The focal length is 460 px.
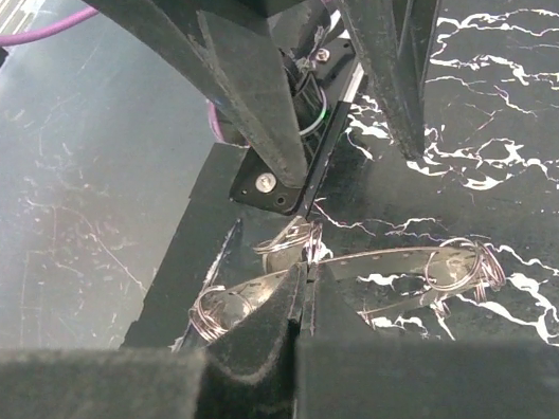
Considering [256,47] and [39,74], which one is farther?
[39,74]

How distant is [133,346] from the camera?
0.414m

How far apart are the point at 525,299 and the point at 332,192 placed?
0.594 feet

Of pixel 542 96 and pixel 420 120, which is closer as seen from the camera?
pixel 420 120

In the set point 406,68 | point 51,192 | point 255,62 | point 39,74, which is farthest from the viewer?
point 39,74

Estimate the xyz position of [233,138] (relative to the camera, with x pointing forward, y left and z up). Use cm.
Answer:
(47.4, 4.5, 7.2)

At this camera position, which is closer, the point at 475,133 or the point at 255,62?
the point at 255,62

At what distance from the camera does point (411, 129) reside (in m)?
0.156

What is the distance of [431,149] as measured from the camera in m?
0.392

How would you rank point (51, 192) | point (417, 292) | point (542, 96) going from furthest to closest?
point (51, 192) > point (542, 96) > point (417, 292)

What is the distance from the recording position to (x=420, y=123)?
0.163 metres

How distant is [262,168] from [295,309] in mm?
341

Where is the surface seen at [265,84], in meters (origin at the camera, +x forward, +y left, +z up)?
(0.187, 0.005, 0.050)

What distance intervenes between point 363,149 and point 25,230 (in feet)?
1.213

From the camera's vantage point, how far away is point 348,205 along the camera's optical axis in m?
0.398

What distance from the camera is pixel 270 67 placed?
194 millimetres

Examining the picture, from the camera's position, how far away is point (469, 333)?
0.321 m

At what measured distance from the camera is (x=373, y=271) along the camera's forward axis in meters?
0.367

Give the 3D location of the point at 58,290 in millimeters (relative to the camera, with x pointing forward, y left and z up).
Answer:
(470, 213, -79)

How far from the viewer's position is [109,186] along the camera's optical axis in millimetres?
504

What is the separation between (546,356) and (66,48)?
2.315ft

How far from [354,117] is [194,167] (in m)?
0.167

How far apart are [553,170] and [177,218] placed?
0.338 meters
